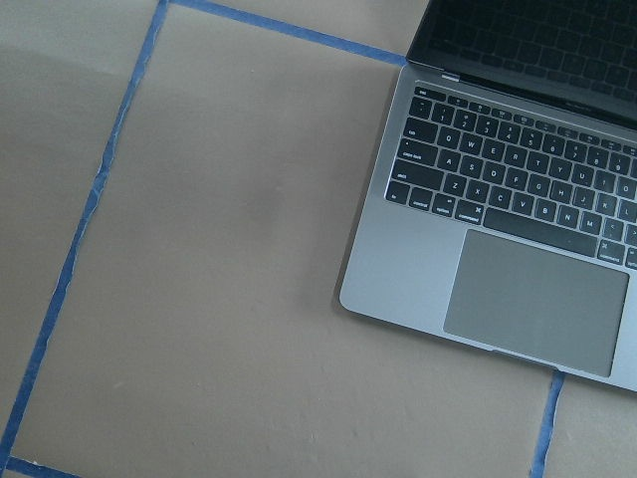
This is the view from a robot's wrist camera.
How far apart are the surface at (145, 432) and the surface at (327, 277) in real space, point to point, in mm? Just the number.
184
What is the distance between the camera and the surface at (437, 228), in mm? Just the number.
376
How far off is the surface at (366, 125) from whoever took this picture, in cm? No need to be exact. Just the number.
39
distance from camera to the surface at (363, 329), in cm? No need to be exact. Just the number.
37
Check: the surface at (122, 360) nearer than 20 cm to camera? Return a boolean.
False
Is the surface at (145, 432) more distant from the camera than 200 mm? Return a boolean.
True
